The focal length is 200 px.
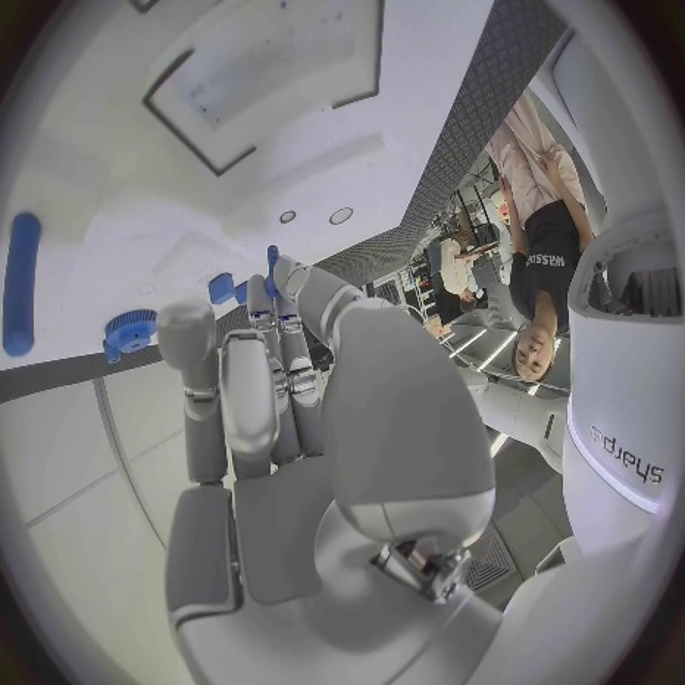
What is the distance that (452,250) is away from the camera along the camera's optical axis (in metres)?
1.75

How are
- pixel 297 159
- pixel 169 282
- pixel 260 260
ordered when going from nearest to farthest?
pixel 297 159 → pixel 169 282 → pixel 260 260

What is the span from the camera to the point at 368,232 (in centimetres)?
22.6

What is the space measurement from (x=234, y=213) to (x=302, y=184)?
0.146 ft

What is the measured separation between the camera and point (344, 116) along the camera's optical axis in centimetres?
7.0

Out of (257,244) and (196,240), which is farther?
(257,244)

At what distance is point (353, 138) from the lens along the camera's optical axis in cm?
8.6

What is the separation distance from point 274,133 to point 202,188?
4.3cm

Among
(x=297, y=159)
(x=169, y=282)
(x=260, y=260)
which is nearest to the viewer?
(x=297, y=159)

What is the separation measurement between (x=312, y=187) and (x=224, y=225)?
6.1cm

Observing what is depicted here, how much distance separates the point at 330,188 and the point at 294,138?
50 millimetres

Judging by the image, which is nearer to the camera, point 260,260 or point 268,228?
point 268,228

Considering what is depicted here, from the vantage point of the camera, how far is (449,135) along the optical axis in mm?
105

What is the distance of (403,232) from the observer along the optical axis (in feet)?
0.95

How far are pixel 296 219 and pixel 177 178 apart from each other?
9.0cm

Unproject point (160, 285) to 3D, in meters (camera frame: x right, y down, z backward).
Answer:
(-0.147, -0.036, -0.114)

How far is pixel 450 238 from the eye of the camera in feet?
5.83

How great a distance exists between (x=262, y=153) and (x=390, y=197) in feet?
0.43

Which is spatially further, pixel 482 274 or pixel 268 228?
pixel 482 274

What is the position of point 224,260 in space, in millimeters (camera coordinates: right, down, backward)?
(-97, -54, -138)

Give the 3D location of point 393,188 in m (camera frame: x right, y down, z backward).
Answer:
(0.047, -0.111, -0.153)

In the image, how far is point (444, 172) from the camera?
15.4cm

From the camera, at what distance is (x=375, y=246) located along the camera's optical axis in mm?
302
